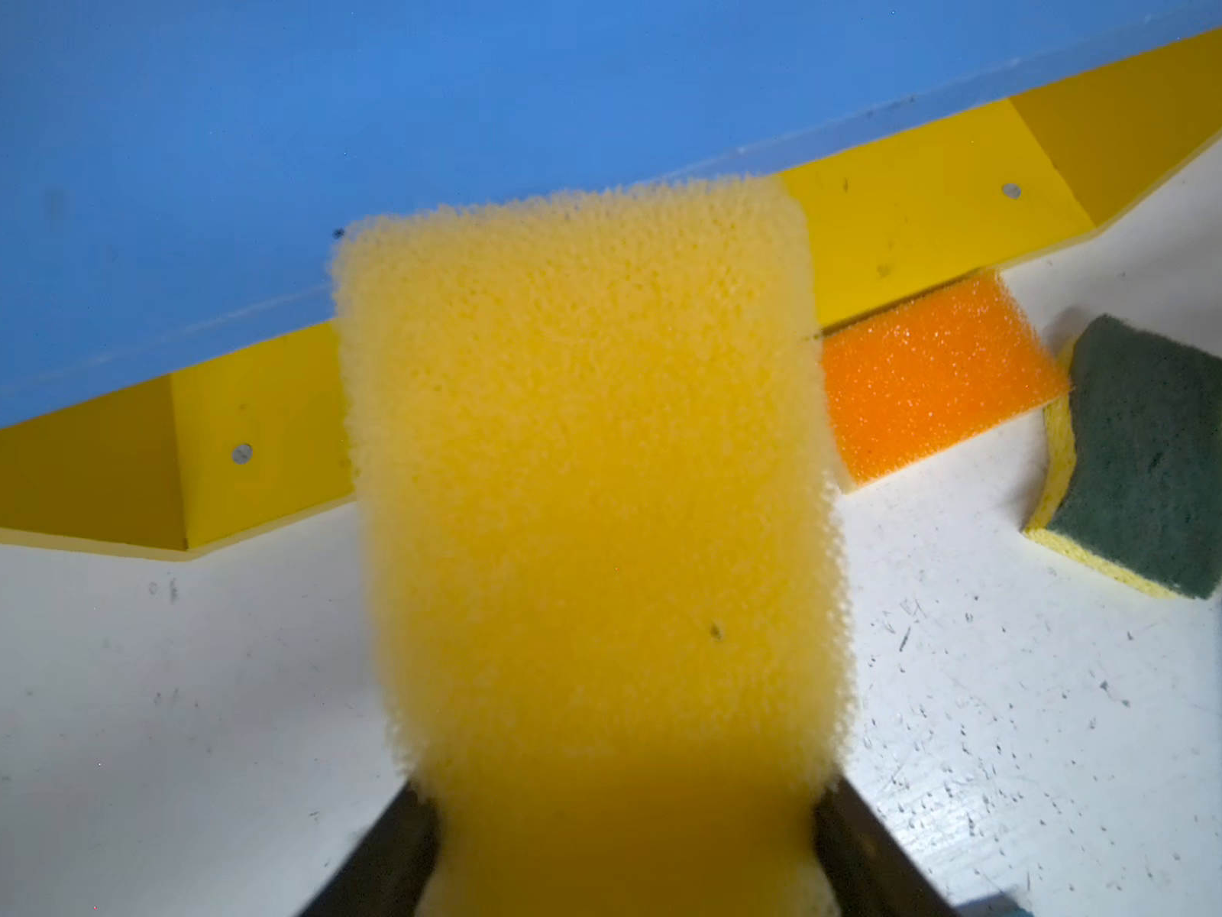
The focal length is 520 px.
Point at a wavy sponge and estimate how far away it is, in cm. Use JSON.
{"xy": [1137, 507], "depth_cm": 22.7}
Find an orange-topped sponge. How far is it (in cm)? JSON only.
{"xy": [943, 364], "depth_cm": 24.9}
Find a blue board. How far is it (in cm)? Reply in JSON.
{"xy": [139, 157], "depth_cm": 13.9}
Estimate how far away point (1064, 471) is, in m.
0.241
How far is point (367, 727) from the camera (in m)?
0.232
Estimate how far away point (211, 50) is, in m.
0.148
